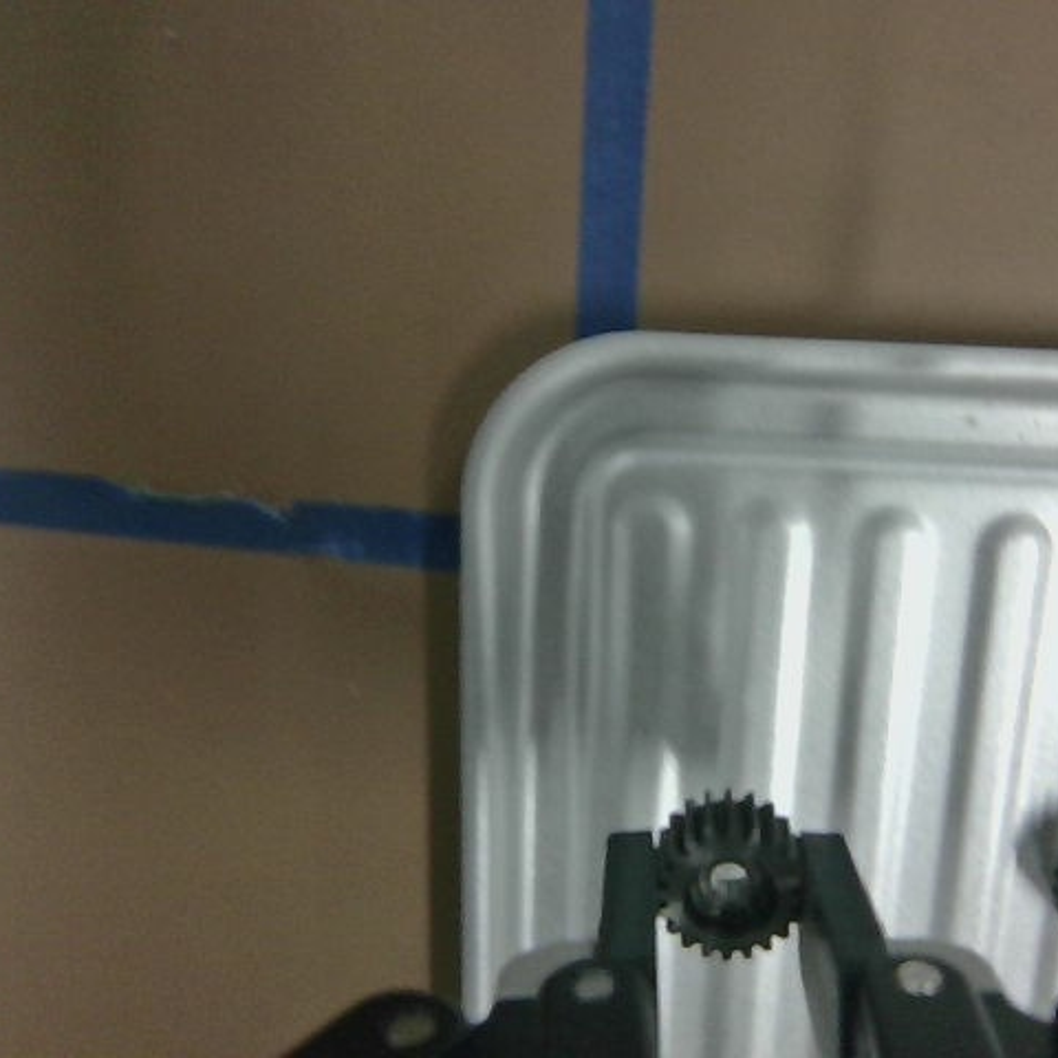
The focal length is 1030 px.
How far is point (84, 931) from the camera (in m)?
0.193
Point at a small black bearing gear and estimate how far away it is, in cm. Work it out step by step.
Position in the image: (730, 869)
Edge pixels: (724, 796), (736, 950)
Apparent size = sqrt((736 - 724)^2 + (950 - 796)^2) = 154 px
Actual size ≈ 2.2 cm
Distance from the camera = focal length * actual size / apparent size = 1030 * 2.2 / 154 = 14.7 cm
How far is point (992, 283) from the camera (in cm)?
16.1
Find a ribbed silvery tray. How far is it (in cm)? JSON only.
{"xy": [933, 596], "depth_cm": 17.0}
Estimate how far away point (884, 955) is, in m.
0.119
